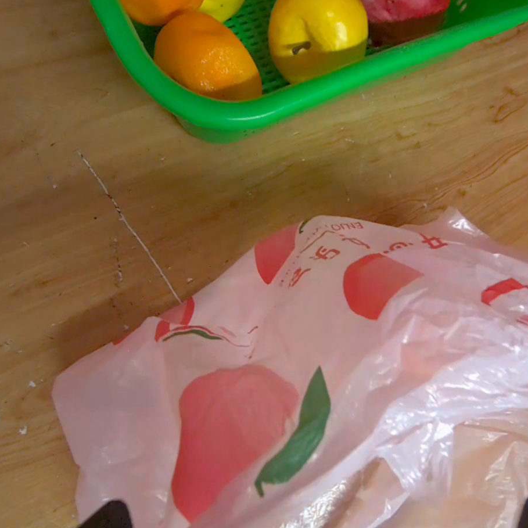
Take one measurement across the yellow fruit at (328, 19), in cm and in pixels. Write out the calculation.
Physical size ≈ 7.4 cm
Endpoints: (268, 41), (363, 8)
Size in pixels = √((363 - 268)² + (41 - 8)²) = 101 px
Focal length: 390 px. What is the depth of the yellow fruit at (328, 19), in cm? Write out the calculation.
Depth = focal length × physical size / size in pixels = 390 × 7.4 / 101 = 28.6 cm
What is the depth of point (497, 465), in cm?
28.5
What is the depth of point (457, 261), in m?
0.19
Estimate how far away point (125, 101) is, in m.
0.31
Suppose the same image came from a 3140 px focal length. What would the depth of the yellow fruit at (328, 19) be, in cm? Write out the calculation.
Depth = focal length × physical size / size in pixels = 3140 × 7.4 / 101 = 230.1 cm
